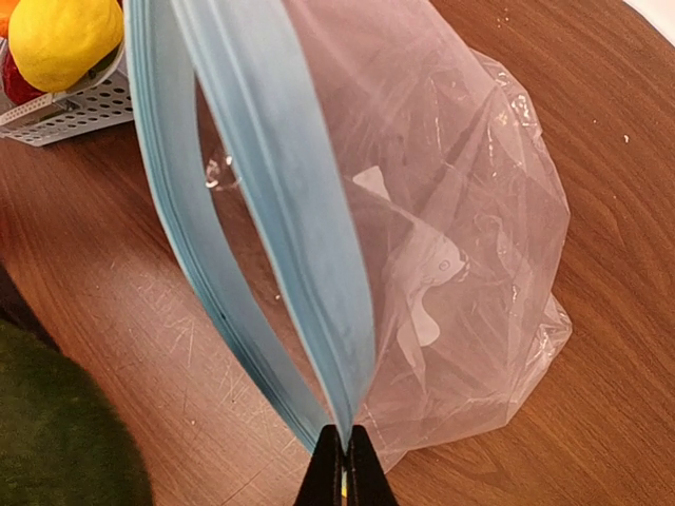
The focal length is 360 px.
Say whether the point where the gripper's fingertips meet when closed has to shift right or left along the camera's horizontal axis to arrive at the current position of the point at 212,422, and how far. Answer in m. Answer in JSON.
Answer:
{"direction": "left", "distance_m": 0.096}

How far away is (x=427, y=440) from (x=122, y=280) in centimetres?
25.4

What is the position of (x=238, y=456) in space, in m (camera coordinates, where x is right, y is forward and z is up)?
(-0.075, 0.223, -0.150)

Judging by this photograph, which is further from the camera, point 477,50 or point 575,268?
point 477,50

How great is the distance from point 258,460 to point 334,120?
0.237m

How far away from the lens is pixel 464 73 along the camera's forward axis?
224 millimetres

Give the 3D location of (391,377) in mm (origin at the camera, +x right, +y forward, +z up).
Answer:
(30, 211, -79)

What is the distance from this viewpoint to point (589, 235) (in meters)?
0.209

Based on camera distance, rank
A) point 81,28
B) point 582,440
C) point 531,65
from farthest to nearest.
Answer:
point 531,65 > point 582,440 > point 81,28

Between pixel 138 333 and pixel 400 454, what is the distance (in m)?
0.211

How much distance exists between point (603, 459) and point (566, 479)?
1.34 inches

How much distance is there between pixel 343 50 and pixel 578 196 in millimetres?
192

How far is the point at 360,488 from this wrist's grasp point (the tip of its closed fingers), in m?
0.031

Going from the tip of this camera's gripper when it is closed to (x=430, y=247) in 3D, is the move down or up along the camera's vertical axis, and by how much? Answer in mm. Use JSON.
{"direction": "up", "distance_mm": 57}

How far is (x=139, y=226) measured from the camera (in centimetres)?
24.9

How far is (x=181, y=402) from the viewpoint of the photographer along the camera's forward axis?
232 millimetres

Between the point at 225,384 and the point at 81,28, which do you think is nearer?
the point at 81,28

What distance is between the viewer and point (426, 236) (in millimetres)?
214

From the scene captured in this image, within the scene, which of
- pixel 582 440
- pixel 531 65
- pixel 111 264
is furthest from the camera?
pixel 111 264

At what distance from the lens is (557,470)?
7.67 inches

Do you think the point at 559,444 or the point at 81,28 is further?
the point at 559,444

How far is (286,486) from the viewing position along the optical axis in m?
0.217

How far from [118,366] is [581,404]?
1.161ft

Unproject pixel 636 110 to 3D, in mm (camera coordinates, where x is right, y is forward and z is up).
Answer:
(244, 211, 117)

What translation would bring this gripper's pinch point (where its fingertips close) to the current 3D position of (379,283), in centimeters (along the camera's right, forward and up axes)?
(2.0, 11.9, 3.5)

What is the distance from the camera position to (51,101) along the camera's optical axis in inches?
6.96

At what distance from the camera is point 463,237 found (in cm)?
21.4
